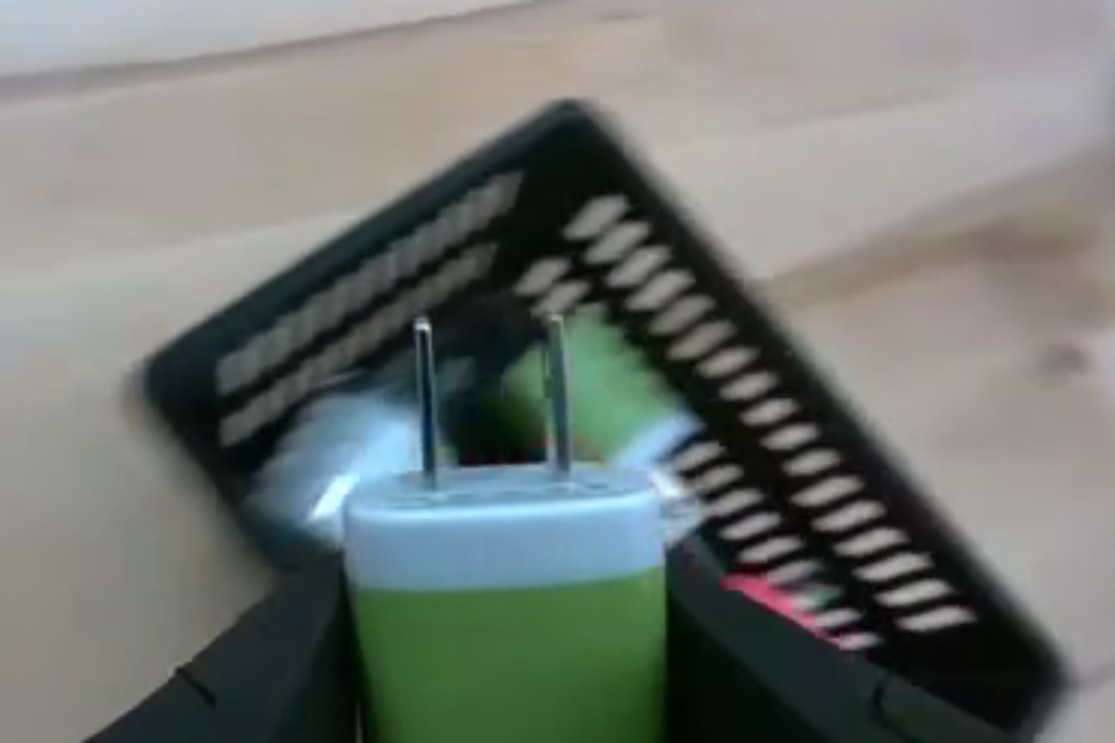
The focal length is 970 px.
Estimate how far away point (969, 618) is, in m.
0.19
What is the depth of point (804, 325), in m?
0.27
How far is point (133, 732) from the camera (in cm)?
6.5
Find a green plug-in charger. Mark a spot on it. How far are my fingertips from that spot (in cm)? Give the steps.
Where the fingertips would meet: at (506, 589), depth ≈ 11.0 cm
Green plug-in charger: at (505, 555), depth ≈ 8.4 cm
Forward = object depth - fingertip depth = 8.4 - 11.0 = -2.6 cm
Right of the fingertips ≈ -0.2 cm
Down from the fingertips ≈ -0.7 cm
Distance = √(forward² + right² + down²) = √((-2.6)² + (-0.2)² + (-0.7)²) = 2.7 cm
